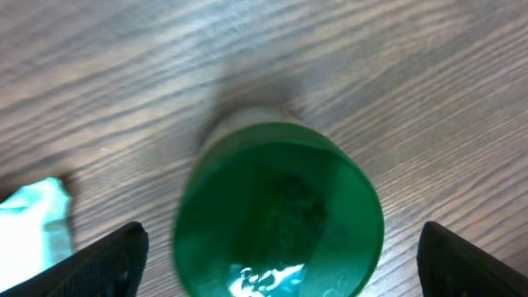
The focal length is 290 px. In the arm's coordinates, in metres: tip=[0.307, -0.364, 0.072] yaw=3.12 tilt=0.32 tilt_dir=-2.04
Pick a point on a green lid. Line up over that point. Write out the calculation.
Green lid: pixel (280, 225)
Spot straight below the gripper: (275, 239)
Offset right in the picture ~ 0.000 m
Offset up in the picture ~ 0.010 m
Picture right, in the arm's axes = (cos(yaw), sin(yaw)) = (cos(3.12), sin(3.12)) = (-1.000, 0.022)
Picture up, in the arm's axes = (-sin(yaw), cos(yaw)) = (-0.022, -1.000)
Move = offset right * picture right + offset up * picture up = 0.000 * (-1.000, 0.022) + 0.010 * (-0.022, -1.000) = (0.000, -0.010) m
Goal = tip + move = (0.307, -0.364) + (0.000, -0.010) = (0.307, -0.374) m
Distance to move = sqrt(0.000**2 + (-0.010)**2) = 0.010 m
Already lined up (within 0.02 m)? 0.010 < 0.02, so yes
